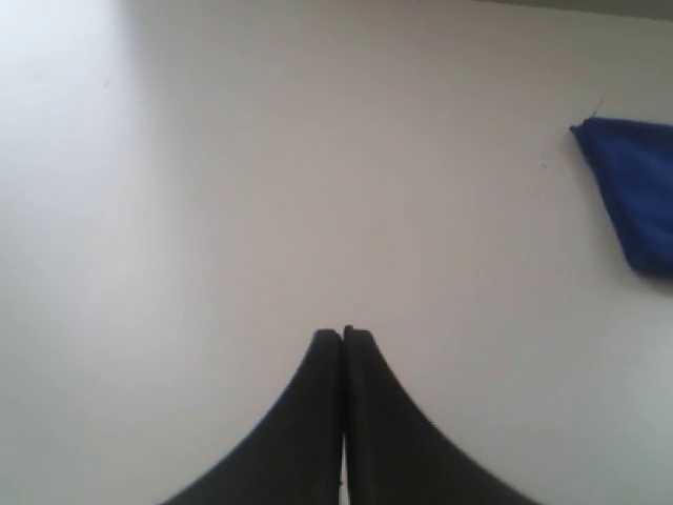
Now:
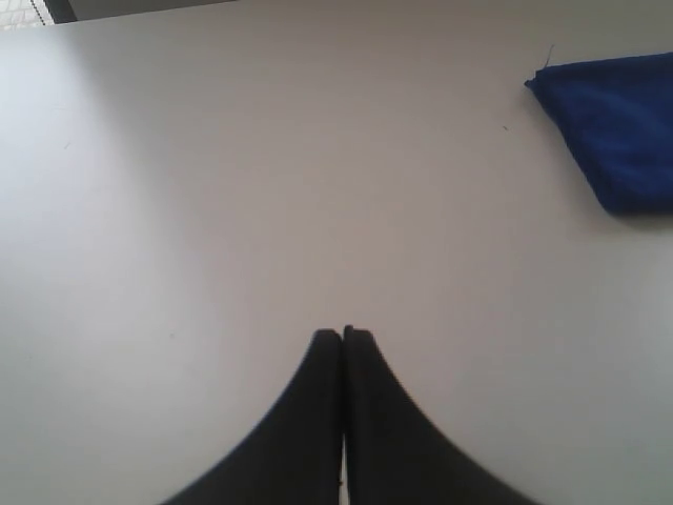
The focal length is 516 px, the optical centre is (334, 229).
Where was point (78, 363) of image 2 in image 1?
[90, 309]
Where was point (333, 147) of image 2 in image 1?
[372, 151]
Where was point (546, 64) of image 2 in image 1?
[593, 114]
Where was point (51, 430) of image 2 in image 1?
[53, 370]
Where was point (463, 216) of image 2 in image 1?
[491, 244]
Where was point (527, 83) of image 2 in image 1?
[572, 128]
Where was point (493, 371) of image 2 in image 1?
[500, 403]
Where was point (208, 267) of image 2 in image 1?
[232, 242]
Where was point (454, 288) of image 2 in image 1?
[472, 313]
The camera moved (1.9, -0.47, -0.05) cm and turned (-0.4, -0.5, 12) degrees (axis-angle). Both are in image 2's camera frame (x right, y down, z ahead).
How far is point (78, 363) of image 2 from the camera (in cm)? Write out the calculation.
In image 1: (90, 309)
Lens distortion: small
Corrected for the turn = (90, 309) rotated by (0.4, 0.5, -12) degrees = (117, 353)
Shift in x = 117 - 78 = 39 px
Pixels from centre = 117 - 334 = -217 px
Depth = (focal length × move right - pixels from centre × move ahead) / shift = (516 × 1.9 - (-217) × (-0.05)) / 39 = (980.4 - 10.85) / 39 = 969.55 / 39 = 24.9 cm
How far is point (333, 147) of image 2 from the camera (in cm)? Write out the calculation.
In image 1: (372, 151)
Lens distortion: small
Corrected for the turn = (372, 151) rotated by (0.4, 0.5, -12) degrees = (359, 141)
Shift in x = 359 - 333 = 26 px
Pixels from centre = 359 - 334 = 25 px
Depth = (focal length × move right - pixels from centre × move ahead) / shift = (516 × 1.9 - 25 × (-0.05)) / 26 = (980.4 - (-1.25)) / 26 = 981.65 / 26 = 37.8 cm
